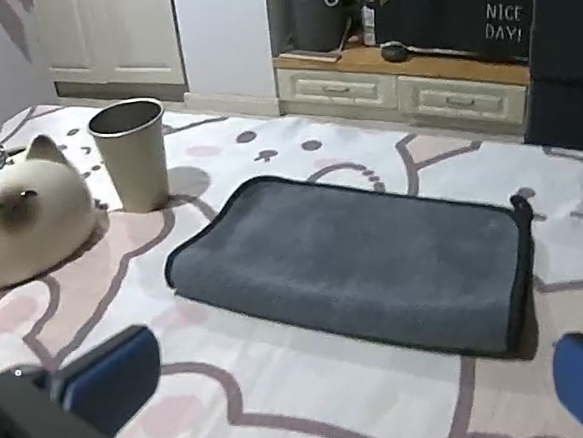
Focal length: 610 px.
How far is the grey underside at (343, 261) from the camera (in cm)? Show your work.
Physical size ~ 28.7 cm
Opposite edges: (192, 242), (513, 284)
Apparent size = sqrt((513 - 192)**2 + (284 - 242)**2) = 324 px
Depth = focal length * physical size / apparent size = 610 * 28.7 / 324 = 54.0 cm
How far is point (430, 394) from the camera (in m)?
0.422
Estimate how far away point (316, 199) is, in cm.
62.6
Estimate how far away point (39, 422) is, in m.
0.072
